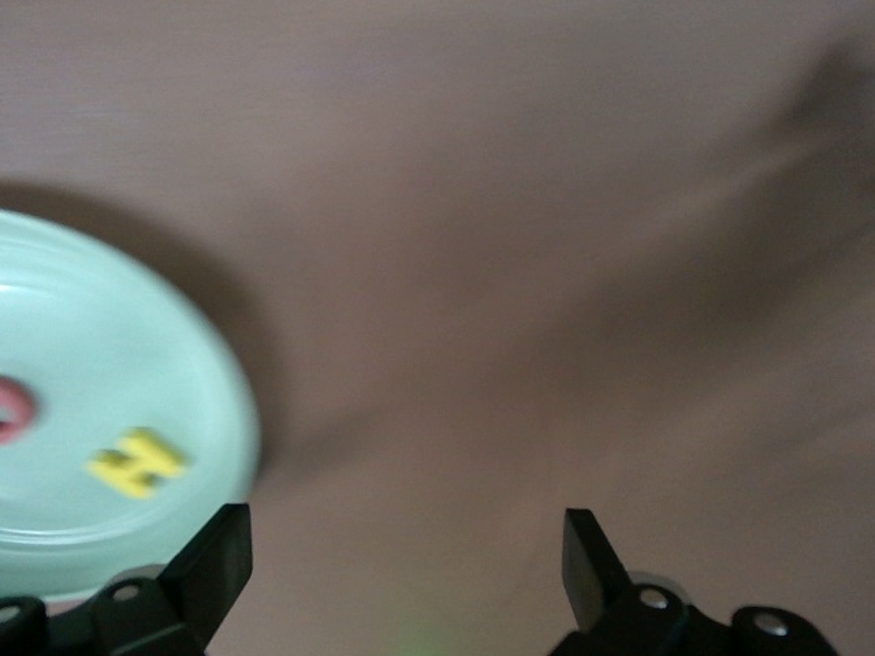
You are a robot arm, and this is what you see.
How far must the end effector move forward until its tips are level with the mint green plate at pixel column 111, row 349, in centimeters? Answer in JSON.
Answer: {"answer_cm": 7.9}
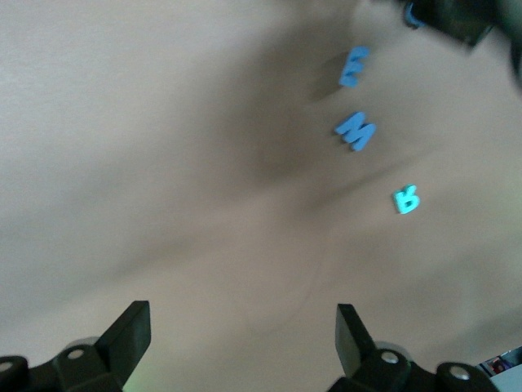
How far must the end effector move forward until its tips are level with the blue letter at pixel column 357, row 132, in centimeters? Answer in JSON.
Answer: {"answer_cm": 18.9}
